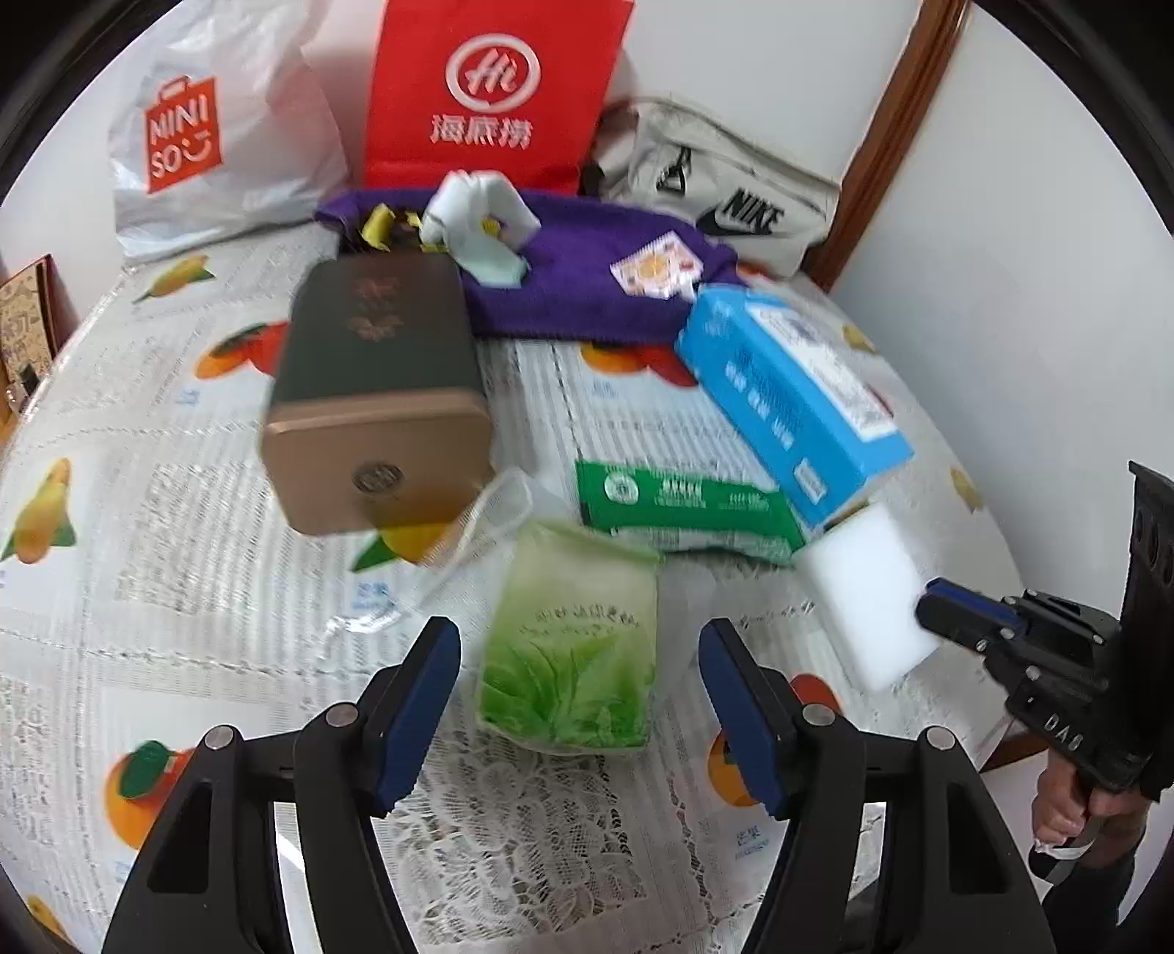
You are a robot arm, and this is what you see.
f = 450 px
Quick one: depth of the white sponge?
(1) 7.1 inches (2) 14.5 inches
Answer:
1
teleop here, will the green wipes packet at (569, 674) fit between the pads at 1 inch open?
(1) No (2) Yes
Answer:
1
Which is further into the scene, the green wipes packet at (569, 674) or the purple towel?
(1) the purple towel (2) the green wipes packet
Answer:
1
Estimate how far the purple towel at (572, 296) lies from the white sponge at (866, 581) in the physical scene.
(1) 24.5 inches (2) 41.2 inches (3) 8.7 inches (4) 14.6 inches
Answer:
3
